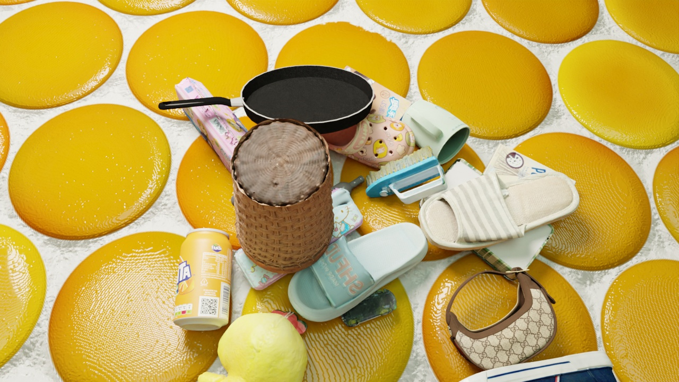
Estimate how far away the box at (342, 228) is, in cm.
78.5
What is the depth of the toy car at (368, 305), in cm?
76.1
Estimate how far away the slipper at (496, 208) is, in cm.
78.5
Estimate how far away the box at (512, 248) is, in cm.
82.7
